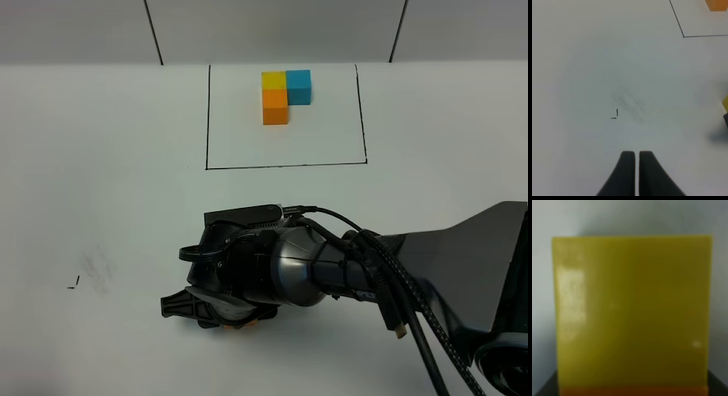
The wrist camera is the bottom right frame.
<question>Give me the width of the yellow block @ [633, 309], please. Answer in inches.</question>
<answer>roughly 1.8 inches</answer>
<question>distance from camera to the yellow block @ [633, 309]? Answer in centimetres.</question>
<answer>roughly 7.7 centimetres</answer>
